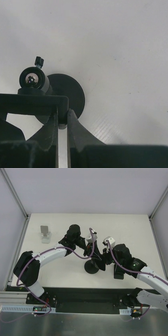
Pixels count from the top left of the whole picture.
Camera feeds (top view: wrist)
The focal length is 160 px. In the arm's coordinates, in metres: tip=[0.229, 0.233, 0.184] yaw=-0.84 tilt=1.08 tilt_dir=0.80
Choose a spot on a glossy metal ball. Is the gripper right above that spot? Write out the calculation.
Glossy metal ball: at (31, 79)
Going straight down, the gripper lands at: (74, 120)
Error right in the image ~ -0.034 m
Error up in the image ~ 0.036 m
Image right, in the arm's axes = (cos(yaw), sin(yaw)) = (cos(-0.84), sin(-0.84)) = (0.667, -0.745)
Image up, in the arm's axes = (-sin(yaw), cos(yaw)) = (0.745, 0.667)
Move = error right * image right + error up * image up = -0.034 * (0.667, -0.745) + 0.036 * (0.745, 0.667) = (0.004, 0.049) m
New position = tip + move = (0.229, 0.233) + (0.004, 0.049) = (0.233, 0.282) m
Distance to move = sqrt(0.004**2 + 0.049**2) = 0.049 m
Lined up (within 0.02 m)? 0.049 >= 0.02, so no
